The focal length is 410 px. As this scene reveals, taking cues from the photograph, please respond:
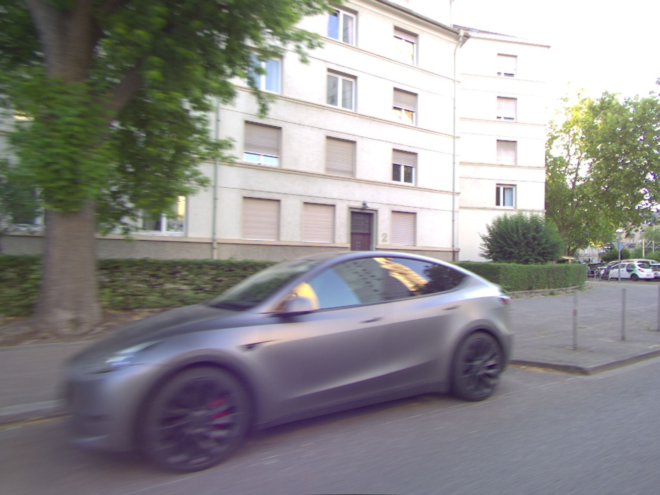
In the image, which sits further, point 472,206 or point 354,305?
point 472,206

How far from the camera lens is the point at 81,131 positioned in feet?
22.1

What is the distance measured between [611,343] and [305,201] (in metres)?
13.6

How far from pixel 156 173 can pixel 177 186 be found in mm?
766

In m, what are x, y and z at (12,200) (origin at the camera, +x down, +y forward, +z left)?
(-1.12, 10.62, 7.82)

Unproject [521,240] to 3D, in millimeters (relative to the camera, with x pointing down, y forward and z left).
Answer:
(-334, 18971, -9212)

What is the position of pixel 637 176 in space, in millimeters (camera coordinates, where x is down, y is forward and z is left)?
(-6011, 34080, -27022)

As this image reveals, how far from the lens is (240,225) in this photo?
16.9m

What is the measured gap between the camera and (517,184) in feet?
93.0

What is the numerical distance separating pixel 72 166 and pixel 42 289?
6.48 feet

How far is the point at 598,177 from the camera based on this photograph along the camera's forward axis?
35321 mm

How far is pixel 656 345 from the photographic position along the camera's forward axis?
6492 millimetres

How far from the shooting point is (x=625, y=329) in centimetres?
771

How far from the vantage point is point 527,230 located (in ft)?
61.5

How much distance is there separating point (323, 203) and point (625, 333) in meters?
13.2

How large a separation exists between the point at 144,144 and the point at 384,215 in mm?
13332

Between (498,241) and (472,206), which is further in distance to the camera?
(472,206)

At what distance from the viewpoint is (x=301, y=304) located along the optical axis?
11.0 feet

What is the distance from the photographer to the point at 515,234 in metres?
18.9

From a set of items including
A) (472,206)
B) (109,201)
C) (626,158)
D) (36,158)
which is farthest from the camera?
(626,158)

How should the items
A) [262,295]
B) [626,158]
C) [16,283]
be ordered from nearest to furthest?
1. [262,295]
2. [16,283]
3. [626,158]

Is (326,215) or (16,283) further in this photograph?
(326,215)

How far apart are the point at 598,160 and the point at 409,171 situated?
21.9 m
